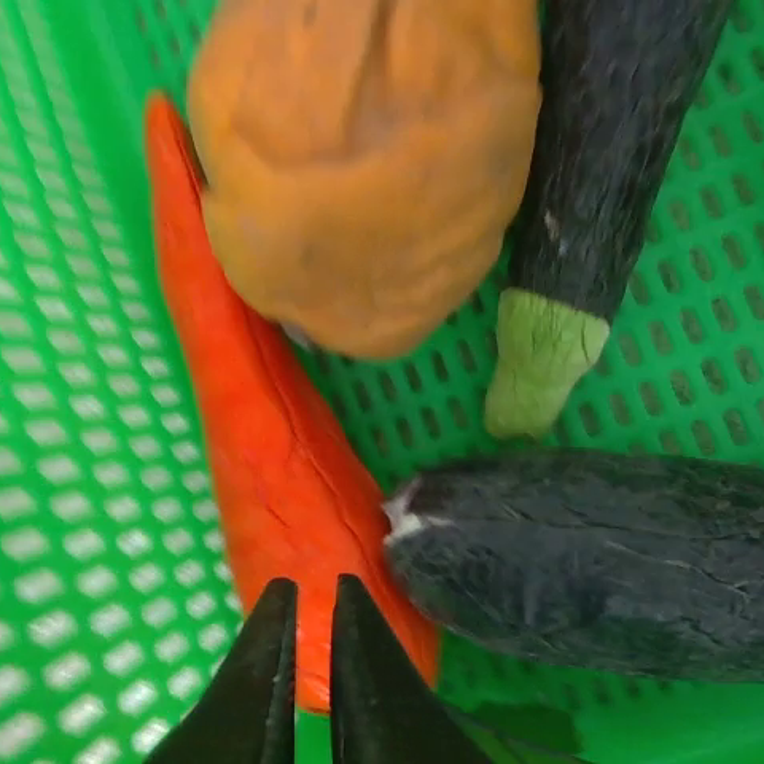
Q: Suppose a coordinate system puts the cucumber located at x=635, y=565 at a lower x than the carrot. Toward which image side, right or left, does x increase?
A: left
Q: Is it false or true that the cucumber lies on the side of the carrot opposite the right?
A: false
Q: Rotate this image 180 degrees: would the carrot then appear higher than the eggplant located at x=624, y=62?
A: yes
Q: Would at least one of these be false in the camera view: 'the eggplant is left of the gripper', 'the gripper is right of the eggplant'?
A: yes
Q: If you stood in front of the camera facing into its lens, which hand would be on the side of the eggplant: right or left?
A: left
